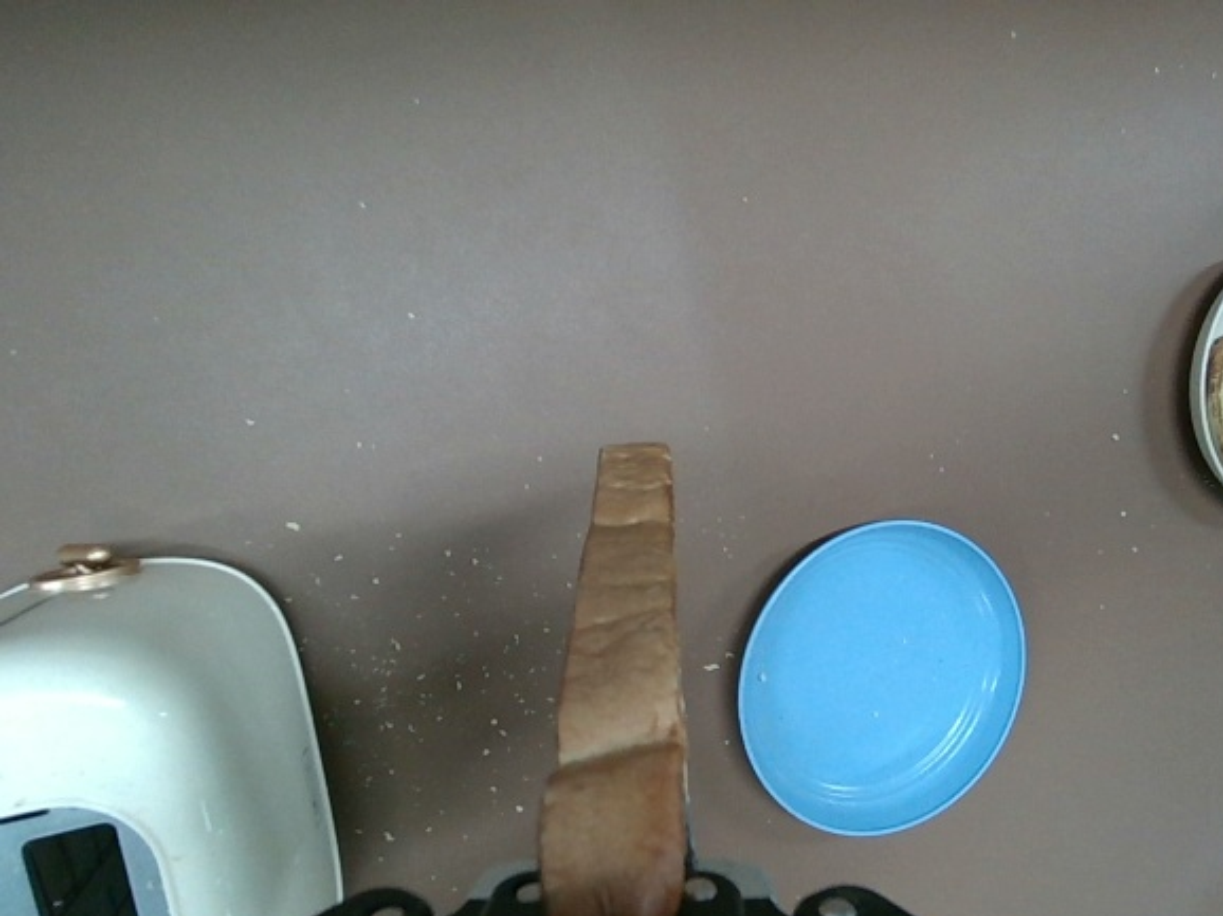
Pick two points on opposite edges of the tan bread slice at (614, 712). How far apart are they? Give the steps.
Real size ≈ 1.9 cm
Edge pixels: (559, 712), (682, 712)
Apparent size = 682 - 559 = 123 px
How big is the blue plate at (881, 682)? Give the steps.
Real size ≈ 19.7 cm
Edge pixels: (806, 819), (958, 536)
Apparent size = √((958 - 806)² + (819 - 536)²) = 321 px
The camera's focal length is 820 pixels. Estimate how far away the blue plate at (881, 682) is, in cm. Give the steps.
Distance = focal length · real size / apparent size = 820 · 19.7 / 321 = 50.3 cm
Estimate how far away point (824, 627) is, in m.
0.499
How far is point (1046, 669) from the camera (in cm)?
56.0
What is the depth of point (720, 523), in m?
0.478
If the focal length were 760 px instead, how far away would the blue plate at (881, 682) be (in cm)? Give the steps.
Distance = focal length · real size / apparent size = 760 · 19.7 / 321 = 46.6 cm
